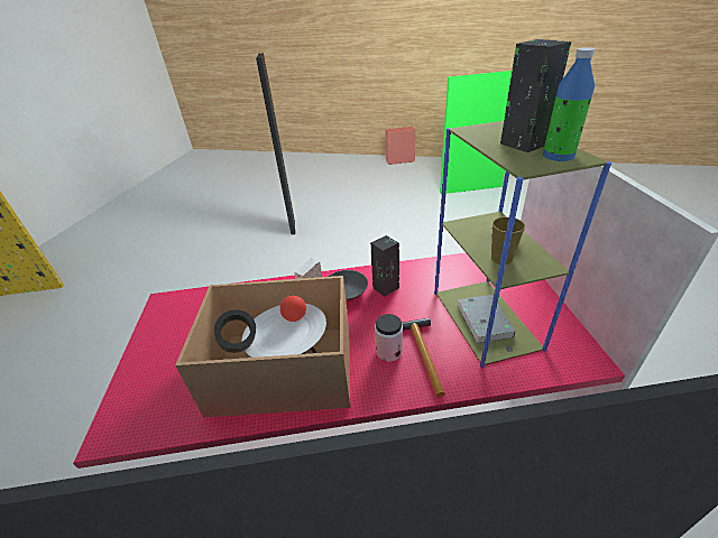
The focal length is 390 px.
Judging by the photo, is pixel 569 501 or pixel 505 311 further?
pixel 505 311

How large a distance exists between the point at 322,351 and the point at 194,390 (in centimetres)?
38.2

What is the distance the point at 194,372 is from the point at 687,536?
1.75 m

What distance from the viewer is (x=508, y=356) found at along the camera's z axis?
44.91 inches

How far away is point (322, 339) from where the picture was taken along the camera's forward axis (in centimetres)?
124.8

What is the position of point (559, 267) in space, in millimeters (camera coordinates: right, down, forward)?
(517, -4, 1000)

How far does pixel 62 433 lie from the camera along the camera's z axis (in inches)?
72.17

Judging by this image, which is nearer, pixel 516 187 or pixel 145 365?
pixel 516 187

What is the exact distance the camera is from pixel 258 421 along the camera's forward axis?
1030 mm

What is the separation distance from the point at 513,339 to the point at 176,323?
3.691 feet

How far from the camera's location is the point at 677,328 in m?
2.10

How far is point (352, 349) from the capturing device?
121.0cm

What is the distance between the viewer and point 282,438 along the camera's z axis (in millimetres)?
1742

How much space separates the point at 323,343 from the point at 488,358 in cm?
50.4

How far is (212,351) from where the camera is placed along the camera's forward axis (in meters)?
1.12

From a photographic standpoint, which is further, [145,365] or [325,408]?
[145,365]

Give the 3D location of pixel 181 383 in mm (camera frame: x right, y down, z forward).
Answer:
(-526, 340, 1145)
